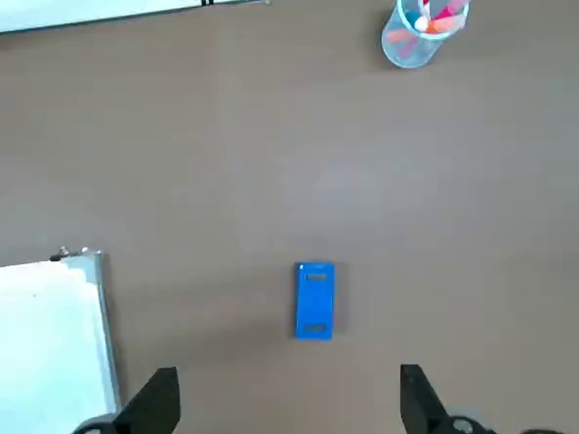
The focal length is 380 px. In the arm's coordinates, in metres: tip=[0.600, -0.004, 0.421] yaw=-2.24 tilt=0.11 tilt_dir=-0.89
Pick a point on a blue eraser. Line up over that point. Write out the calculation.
Blue eraser: at (315, 275)
Where the gripper would land: (302, 271)
Offset right in the picture ≈ 0.019 m
Offset up in the picture ≈ -0.006 m
Picture right, in the arm's axes = (cos(yaw), sin(yaw)) = (cos(-2.24), sin(-2.24)) = (-0.620, -0.784)
Picture up, in the arm's axes = (-sin(yaw), cos(yaw)) = (0.784, -0.620)
Move = offset right × picture right + offset up × picture up = 0.019 × (-0.620, -0.784) + (-0.006) × (0.784, -0.620) = (-0.016, -0.011) m
Target = tip + move = (0.600, -0.004) + (-0.016, -0.011) = (0.584, -0.015) m
Distance to move = √((-0.016)² + (-0.011)²) = 0.019 m
Lined up to begin with (within 0.02 m)? 0.019 < 0.02, so yes
